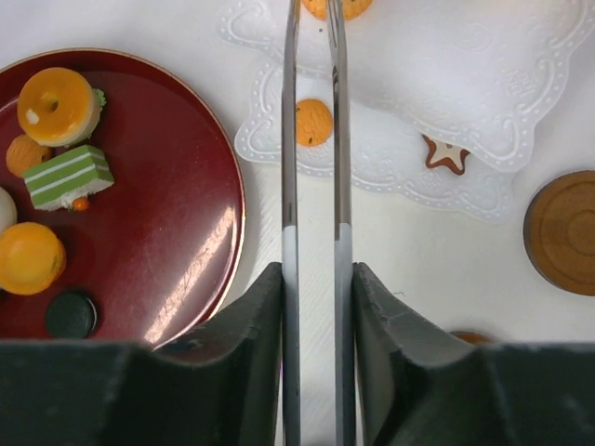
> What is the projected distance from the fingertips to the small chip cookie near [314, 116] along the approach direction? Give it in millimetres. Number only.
222
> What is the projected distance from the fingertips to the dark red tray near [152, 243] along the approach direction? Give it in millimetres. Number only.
137
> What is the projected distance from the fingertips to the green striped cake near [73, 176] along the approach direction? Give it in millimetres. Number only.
168
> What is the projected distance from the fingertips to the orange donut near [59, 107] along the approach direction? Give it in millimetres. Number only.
215
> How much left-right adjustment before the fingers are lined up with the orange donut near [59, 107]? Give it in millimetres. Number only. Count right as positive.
-226
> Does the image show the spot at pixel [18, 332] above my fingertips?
no
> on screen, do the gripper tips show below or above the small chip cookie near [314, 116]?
below
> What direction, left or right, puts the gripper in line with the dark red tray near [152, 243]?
left
